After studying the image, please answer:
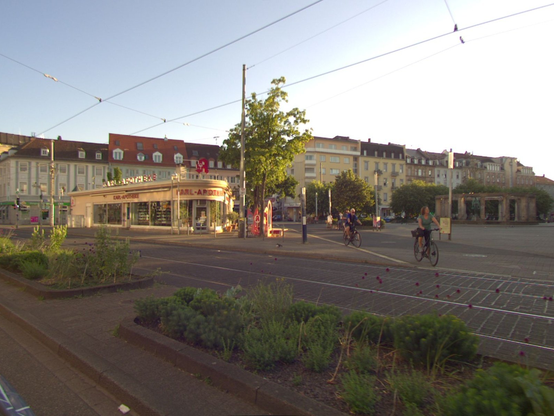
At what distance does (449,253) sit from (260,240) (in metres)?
10.3

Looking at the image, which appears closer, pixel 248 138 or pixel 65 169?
pixel 248 138

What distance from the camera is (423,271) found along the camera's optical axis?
9319 millimetres

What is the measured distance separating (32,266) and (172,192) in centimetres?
1944

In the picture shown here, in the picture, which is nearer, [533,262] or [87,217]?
[533,262]

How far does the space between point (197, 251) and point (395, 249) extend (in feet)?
28.9

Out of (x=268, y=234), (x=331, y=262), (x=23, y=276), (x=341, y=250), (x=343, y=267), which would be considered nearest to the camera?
(x=23, y=276)

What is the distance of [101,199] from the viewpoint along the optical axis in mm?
34862

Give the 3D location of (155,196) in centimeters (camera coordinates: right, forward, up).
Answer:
(-999, 2825, 90)

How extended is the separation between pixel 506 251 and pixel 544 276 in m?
5.66

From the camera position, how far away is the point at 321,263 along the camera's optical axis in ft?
35.1

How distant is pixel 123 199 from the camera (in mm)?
31889

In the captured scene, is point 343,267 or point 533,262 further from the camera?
point 533,262

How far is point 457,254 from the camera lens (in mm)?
13468

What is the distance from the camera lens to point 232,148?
23.6 meters

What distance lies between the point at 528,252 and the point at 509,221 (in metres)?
29.2

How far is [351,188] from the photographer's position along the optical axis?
3801 centimetres

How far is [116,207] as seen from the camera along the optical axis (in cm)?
3370

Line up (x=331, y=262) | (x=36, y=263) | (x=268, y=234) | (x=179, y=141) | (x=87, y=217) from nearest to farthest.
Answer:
(x=36, y=263) → (x=331, y=262) → (x=268, y=234) → (x=87, y=217) → (x=179, y=141)

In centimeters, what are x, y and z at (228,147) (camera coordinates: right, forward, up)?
(-342, 2411, 415)

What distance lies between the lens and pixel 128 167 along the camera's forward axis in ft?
217

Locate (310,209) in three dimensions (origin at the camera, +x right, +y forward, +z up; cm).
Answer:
(566, 5911, -30)

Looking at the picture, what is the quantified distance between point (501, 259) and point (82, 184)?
67141 mm
